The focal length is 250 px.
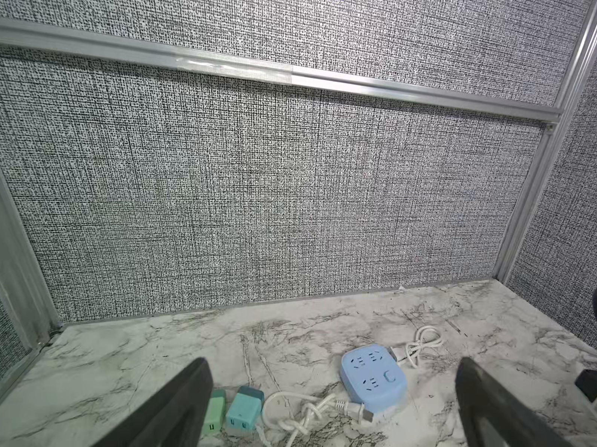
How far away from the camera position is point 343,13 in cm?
45.6

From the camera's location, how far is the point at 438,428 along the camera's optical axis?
353 mm

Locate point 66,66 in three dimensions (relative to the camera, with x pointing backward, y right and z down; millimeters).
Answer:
(-436, -351, -226)

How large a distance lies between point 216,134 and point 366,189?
0.342 meters

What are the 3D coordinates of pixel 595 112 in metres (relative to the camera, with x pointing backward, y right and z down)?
(-0.527, 0.721, -0.255)

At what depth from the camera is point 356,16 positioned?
0.459 metres

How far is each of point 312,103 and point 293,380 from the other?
1.589 feet

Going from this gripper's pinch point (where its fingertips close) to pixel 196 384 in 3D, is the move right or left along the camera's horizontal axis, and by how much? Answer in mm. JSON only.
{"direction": "left", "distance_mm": 46}

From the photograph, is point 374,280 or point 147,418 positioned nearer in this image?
point 147,418

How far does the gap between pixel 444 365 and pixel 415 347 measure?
0.194 feet

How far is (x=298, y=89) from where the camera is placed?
0.493 meters

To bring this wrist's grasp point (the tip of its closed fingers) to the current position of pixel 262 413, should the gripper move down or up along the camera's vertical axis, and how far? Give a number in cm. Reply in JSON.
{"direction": "down", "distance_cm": 21.5}

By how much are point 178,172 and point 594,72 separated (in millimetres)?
979

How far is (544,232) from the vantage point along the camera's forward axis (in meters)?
0.629

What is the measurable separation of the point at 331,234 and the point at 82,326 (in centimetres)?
52.6

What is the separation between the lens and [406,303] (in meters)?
0.606

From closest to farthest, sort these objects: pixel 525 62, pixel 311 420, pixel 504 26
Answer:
pixel 311 420, pixel 504 26, pixel 525 62

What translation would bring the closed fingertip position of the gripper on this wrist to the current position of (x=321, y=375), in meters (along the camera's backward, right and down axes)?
(-0.343, 0.030, 0.200)

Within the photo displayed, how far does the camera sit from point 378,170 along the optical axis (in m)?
0.579

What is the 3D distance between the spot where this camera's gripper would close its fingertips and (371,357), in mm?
400

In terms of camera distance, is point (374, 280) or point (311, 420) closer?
point (311, 420)

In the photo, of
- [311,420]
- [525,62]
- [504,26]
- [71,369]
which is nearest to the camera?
[311,420]

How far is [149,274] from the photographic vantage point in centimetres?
57.1

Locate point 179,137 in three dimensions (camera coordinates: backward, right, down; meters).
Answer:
(-0.492, -0.214, -0.148)

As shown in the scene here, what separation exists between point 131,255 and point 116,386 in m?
0.224

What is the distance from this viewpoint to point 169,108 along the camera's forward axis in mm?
472
